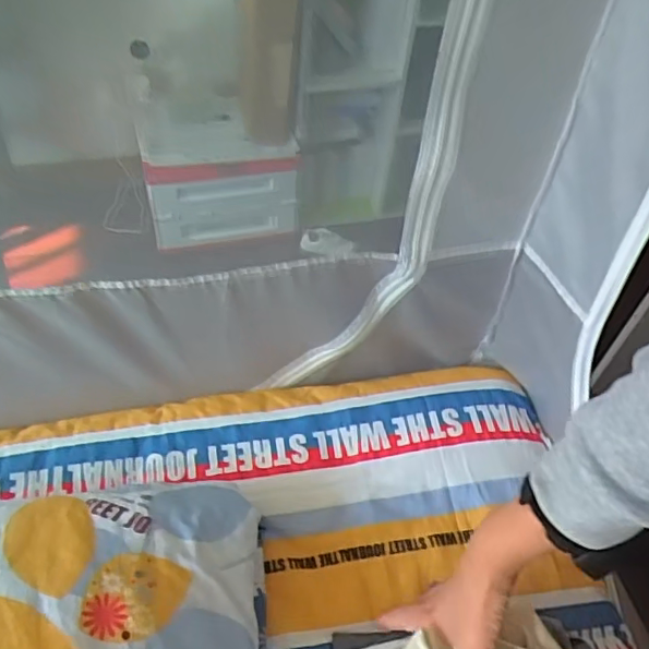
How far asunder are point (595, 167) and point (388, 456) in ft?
1.196

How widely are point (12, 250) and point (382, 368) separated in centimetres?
108.6

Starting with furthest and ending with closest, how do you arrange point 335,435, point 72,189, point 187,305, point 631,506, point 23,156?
point 23,156
point 72,189
point 335,435
point 187,305
point 631,506

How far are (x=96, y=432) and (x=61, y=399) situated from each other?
0.187ft

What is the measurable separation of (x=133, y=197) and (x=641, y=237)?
4.387 ft

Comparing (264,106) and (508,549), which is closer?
(508,549)

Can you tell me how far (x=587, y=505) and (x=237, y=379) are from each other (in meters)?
0.457

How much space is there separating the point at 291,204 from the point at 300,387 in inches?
35.50

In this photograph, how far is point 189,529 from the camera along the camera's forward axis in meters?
0.545

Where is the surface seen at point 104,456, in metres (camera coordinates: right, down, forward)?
(-0.247, 0.148, 0.691)

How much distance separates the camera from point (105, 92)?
1.572 metres

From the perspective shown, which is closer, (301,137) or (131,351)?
(131,351)

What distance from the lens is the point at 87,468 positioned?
0.680m

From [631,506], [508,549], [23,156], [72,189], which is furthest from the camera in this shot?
[23,156]

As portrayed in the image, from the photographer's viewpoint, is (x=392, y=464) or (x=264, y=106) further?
(x=264, y=106)

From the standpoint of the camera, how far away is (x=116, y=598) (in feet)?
1.553

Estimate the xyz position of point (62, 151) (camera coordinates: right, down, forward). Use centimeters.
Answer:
(-74.9, -49.6, 178.0)

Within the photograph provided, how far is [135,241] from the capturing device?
5.304 feet

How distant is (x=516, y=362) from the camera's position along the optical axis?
0.798 m

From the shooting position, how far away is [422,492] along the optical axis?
693mm

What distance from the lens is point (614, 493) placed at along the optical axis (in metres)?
0.377

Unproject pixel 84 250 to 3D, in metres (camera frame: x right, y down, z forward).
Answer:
(-0.614, -0.190, 1.586)

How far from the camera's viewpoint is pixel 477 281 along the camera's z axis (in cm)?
74.0
